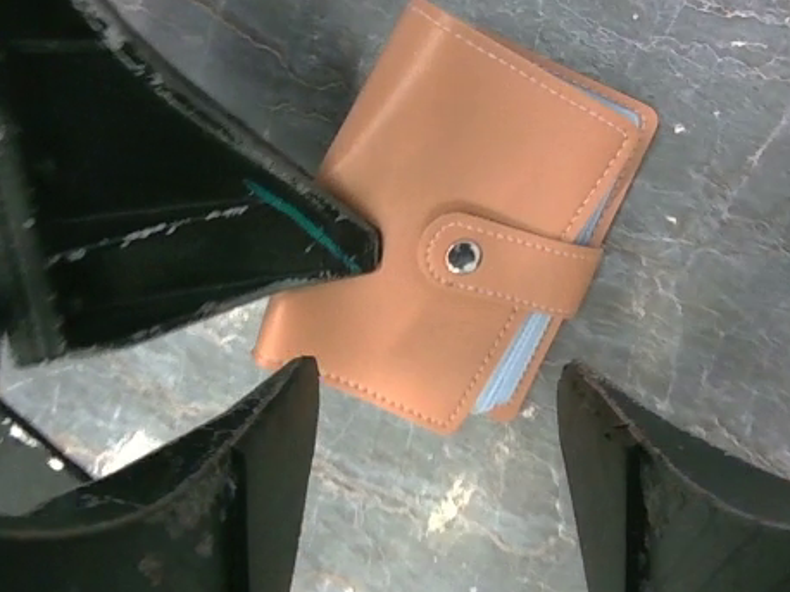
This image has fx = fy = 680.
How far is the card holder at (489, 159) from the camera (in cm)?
18.6
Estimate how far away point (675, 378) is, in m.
0.21
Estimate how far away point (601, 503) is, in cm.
11.0
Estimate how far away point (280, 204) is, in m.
0.16
